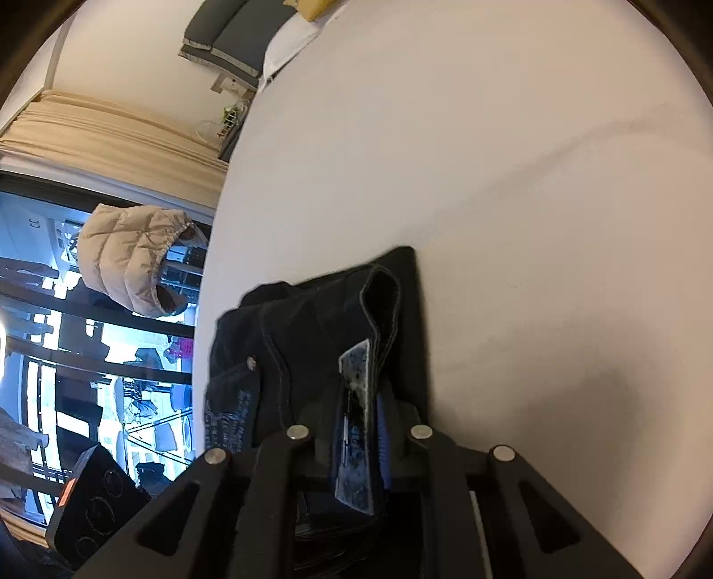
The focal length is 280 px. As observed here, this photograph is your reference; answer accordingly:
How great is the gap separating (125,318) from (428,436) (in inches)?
60.25

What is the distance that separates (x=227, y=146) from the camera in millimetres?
1309

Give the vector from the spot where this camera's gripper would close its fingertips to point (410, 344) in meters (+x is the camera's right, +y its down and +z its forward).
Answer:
(0.025, -0.020, 0.002)

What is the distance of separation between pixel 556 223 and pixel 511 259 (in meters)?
0.03

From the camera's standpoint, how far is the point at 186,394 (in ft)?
6.54

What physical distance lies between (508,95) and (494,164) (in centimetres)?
6.6

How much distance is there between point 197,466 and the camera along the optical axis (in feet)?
0.20

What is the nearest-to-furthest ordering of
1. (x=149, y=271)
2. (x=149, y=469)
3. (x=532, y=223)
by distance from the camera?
(x=532, y=223) < (x=149, y=271) < (x=149, y=469)

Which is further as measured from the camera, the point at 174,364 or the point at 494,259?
the point at 174,364

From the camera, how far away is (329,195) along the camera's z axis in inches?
9.28

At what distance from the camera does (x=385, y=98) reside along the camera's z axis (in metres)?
0.21

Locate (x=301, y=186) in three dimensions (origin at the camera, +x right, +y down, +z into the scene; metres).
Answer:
(-0.062, -0.139, 0.284)

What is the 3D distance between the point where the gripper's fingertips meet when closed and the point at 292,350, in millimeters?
63

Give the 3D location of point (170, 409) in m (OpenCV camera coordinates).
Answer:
(-1.721, 0.927, 1.988)

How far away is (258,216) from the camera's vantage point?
14.42 inches

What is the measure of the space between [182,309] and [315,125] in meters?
1.26

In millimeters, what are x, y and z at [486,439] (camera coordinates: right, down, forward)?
(56, 57, 100)

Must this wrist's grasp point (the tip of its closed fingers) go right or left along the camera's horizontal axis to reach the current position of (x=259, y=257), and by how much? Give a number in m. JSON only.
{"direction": "left", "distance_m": 0.122}

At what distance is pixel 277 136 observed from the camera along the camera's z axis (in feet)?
1.39

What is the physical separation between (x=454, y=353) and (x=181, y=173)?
5.760ft

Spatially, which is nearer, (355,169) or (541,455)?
(541,455)

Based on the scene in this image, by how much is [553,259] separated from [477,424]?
0.08 meters

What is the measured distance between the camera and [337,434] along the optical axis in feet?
0.26

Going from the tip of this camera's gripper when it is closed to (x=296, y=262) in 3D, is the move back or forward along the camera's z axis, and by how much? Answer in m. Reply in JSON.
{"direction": "forward", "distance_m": 0.120}

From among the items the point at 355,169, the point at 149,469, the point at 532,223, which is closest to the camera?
the point at 532,223

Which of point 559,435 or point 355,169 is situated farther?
point 355,169

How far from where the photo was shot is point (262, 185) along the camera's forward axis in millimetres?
394
